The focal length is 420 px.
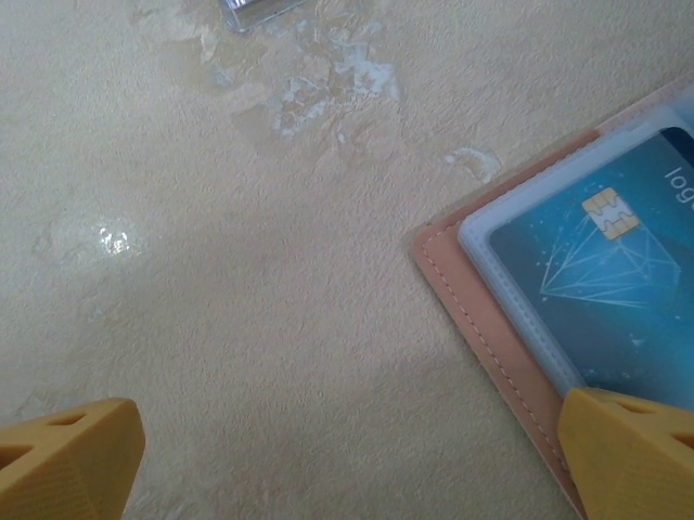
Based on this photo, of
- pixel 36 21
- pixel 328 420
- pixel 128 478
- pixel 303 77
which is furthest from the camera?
pixel 36 21

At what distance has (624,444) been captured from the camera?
7.4cm

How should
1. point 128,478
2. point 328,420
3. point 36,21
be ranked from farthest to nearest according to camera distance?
1. point 36,21
2. point 328,420
3. point 128,478

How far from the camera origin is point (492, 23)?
0.13 meters

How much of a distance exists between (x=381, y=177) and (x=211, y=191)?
2.15 inches

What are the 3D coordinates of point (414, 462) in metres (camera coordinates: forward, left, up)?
(0.106, -0.018, -0.052)

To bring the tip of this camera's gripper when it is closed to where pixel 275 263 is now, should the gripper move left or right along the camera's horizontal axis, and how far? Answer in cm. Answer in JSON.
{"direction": "left", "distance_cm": 2.1}

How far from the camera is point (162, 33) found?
6.11 inches

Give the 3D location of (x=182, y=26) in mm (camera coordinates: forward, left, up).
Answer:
(154, 59, 85)

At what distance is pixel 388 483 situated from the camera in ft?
0.35

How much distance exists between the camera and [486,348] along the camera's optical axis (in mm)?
107

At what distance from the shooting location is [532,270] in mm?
99

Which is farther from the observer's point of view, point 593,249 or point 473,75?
point 473,75

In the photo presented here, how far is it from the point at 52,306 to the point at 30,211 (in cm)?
3.7

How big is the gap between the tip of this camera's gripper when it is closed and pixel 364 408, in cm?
1.9

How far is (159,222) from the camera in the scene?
137 mm

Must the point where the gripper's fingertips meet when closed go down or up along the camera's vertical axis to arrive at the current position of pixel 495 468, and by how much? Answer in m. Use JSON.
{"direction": "down", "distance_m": 0.017}

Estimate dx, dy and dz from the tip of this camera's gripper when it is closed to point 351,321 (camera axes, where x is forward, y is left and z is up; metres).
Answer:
(0.024, -0.002, 0.017)

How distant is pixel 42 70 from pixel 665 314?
8.61 inches

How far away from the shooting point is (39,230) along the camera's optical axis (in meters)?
0.15

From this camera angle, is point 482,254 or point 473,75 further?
point 473,75

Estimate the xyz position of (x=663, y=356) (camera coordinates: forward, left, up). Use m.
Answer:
(0.090, -0.069, -0.022)

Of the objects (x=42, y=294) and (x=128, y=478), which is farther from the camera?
(x=42, y=294)

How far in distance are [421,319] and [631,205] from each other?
0.187 ft

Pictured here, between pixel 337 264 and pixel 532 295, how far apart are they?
0.170ft

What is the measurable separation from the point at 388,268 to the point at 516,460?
0.188 feet

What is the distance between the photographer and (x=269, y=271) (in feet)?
0.41
